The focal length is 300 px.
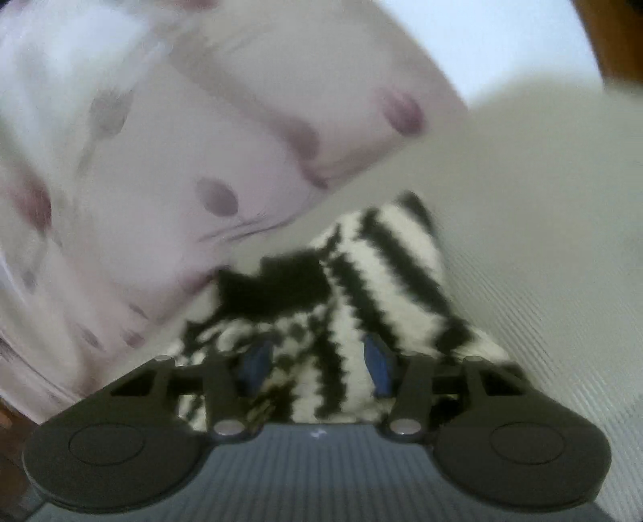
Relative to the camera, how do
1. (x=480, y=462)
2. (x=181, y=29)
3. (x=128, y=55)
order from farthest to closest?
(x=128, y=55)
(x=181, y=29)
(x=480, y=462)

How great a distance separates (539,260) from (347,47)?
354mm

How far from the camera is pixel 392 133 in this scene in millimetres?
386

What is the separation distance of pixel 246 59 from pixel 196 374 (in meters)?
0.361

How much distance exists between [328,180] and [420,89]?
0.643 feet

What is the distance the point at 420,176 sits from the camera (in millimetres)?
288

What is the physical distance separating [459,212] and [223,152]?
1.084ft

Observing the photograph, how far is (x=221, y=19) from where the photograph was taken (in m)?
0.260

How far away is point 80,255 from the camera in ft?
1.301

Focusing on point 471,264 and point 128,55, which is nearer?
point 471,264

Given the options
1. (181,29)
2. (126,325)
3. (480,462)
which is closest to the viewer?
(480,462)

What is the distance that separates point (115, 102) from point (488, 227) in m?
0.501

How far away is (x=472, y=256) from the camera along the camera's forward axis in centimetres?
17.2

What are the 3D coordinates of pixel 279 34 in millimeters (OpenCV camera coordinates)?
(-50, -297, 294)

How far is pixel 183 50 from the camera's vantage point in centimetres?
30.1

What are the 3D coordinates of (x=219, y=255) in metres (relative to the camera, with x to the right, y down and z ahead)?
(-0.166, -0.018, 0.478)

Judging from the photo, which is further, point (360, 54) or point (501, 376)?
point (360, 54)

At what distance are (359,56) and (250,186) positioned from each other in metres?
0.249

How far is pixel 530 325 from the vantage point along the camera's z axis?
0.115 meters

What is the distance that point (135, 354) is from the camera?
52.0 centimetres

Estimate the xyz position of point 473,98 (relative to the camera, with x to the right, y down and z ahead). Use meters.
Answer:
(0.234, -0.256, 0.355)

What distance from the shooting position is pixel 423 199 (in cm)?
25.5
